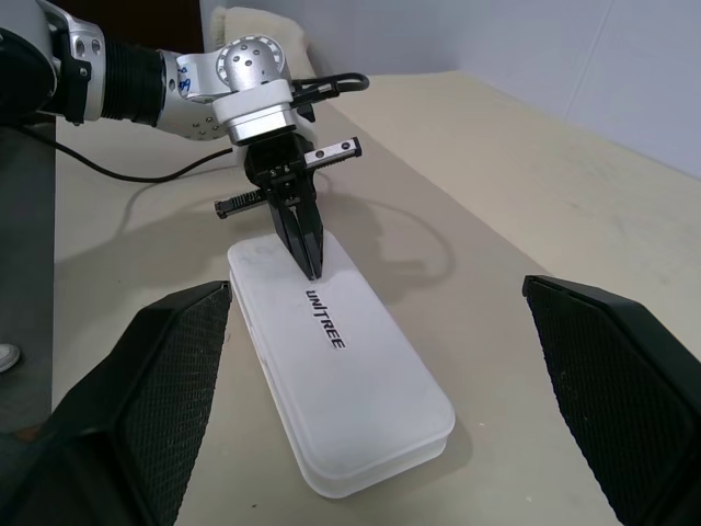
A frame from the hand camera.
what depth is the point at column 62, row 323 at
Answer in a sentence. Answer: Looking through the camera, the point at column 62, row 323 is about 28.9 centimetres away.
does the point at column 26, row 114 sit further than 15 centimetres away from the lens Answer: Yes
How much distance separates the camera from the point at column 387, row 339? Answer in a sentence. Answer: The camera is separated from the point at column 387, row 339 by 26.8 centimetres.
How far is the point at column 620, row 266 from where the picture was taken? Answer in a sentence. Answer: The point at column 620, row 266 lies at roughly 39.0 centimetres from the camera.
For this image, determine the depth of the point at column 677, row 477. Answer in a sentence. Answer: Seen from the camera, the point at column 677, row 477 lies at a depth of 5.8 centimetres.
